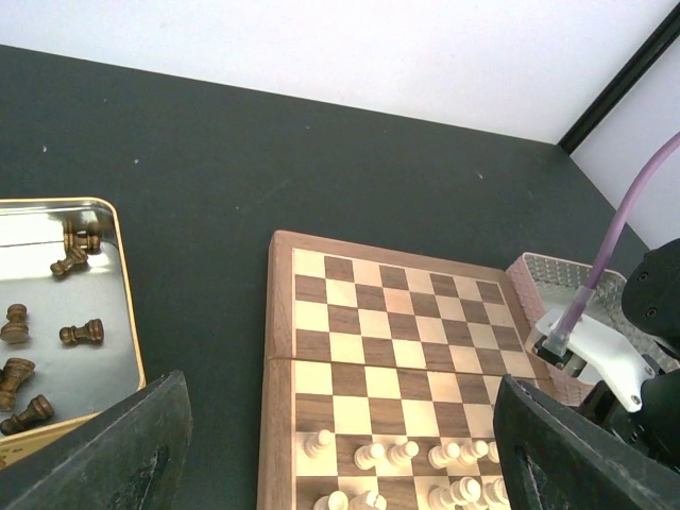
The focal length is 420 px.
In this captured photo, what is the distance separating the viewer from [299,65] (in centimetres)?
64.2

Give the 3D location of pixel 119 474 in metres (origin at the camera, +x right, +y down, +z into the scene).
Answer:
(-0.037, 0.036, 0.068)

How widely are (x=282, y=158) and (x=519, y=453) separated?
0.50 metres

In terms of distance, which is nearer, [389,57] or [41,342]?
[41,342]

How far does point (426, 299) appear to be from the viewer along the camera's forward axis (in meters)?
0.43

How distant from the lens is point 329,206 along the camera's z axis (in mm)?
513

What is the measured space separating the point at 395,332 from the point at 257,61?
0.47 metres

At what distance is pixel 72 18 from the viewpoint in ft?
1.71

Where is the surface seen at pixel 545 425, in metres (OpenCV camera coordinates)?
(0.035, 0.029, 0.072)

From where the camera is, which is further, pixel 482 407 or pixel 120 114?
pixel 120 114

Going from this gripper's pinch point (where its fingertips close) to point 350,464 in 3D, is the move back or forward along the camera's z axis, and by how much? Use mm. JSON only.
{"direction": "forward", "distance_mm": 207}

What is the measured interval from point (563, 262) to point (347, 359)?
0.34 metres

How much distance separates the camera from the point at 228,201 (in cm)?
46.3

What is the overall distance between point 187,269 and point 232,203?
0.343ft

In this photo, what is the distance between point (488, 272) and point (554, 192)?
0.35m

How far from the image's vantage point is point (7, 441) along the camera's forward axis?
225 mm

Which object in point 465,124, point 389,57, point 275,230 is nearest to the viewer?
point 275,230

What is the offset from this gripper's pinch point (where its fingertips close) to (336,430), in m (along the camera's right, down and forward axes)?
(-0.005, 0.098, 0.220)

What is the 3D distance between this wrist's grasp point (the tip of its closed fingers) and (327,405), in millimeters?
244

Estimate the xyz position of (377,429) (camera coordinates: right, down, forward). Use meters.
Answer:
(0.028, 0.135, 0.327)

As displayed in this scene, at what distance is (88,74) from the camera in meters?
0.52

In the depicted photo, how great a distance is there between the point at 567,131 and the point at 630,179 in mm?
173

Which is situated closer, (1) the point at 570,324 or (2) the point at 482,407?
(1) the point at 570,324

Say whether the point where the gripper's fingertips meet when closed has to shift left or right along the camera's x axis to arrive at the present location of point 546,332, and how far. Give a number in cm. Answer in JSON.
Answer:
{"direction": "right", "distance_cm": 14.2}

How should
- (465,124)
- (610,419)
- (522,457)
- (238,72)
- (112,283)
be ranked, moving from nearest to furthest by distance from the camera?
(522,457)
(610,419)
(112,283)
(238,72)
(465,124)

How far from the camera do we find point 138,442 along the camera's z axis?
0.07m

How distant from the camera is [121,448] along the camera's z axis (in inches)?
2.68
